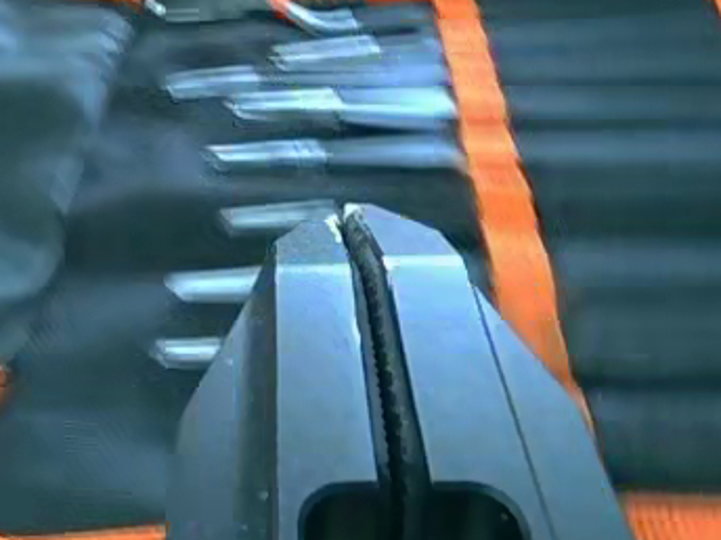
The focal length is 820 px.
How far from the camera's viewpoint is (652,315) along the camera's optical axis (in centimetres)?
14.7

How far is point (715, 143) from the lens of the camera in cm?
17.8

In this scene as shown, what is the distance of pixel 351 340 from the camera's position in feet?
0.23

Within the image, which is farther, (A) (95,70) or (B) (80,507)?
(A) (95,70)

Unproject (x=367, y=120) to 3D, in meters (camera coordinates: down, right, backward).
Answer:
(-0.035, 0.002, -0.189)

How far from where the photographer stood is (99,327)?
0.489ft

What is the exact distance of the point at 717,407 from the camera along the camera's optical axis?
0.14 meters

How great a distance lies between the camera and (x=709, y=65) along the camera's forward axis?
19.8 cm

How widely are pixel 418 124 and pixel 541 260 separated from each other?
48mm

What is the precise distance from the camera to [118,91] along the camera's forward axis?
205 mm

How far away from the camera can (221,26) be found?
226 mm

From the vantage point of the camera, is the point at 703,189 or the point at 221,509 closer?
the point at 221,509

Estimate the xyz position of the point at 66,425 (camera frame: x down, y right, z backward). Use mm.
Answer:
(26, -49, -135)

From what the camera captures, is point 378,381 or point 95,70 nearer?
point 378,381

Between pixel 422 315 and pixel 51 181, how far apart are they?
12.7 cm

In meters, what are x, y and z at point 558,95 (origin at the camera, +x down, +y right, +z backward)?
(-0.041, 0.046, -0.194)

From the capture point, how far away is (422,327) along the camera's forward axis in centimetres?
7.1

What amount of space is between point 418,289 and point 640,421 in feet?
0.24

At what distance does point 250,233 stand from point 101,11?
0.11 metres

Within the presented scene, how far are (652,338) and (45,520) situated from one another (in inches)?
4.00

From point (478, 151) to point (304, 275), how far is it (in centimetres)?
10.9

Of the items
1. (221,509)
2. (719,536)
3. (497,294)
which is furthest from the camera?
(497,294)

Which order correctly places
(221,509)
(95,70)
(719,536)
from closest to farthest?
(221,509), (719,536), (95,70)
